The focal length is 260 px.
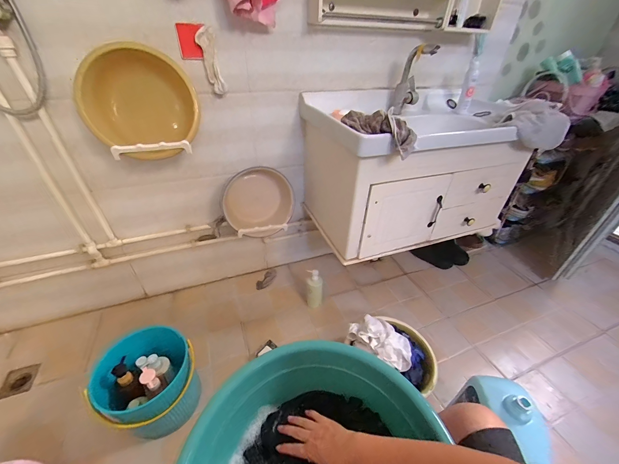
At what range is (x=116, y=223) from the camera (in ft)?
3.356

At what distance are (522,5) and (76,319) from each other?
7.666 feet

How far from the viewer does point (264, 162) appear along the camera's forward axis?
42.94 inches

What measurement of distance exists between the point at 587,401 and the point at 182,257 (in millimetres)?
1718

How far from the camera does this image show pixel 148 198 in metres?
1.018

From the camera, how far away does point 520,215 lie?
1.605 metres

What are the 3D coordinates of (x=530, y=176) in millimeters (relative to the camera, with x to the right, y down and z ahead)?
(1243, -313, 1465)

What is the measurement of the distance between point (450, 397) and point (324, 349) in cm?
72.6

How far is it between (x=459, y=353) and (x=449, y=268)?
579 millimetres

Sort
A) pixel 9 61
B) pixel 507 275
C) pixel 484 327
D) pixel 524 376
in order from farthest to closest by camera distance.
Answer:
1. pixel 507 275
2. pixel 484 327
3. pixel 524 376
4. pixel 9 61

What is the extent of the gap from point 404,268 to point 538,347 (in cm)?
65.0

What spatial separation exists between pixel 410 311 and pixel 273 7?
1.330 meters

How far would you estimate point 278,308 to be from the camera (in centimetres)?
124.3

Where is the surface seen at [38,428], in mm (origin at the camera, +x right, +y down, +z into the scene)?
(-908, 659, 873)

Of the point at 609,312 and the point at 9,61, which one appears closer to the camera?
the point at 9,61

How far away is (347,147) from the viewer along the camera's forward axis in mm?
764

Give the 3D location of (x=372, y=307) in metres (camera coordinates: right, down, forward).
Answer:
(0.311, 0.372, 1.284)

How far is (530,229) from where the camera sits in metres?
1.663

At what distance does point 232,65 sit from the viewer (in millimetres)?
856

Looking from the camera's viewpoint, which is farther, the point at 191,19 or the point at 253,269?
the point at 253,269

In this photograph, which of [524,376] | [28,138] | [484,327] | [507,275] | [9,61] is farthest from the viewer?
[507,275]

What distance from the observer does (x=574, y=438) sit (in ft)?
2.801
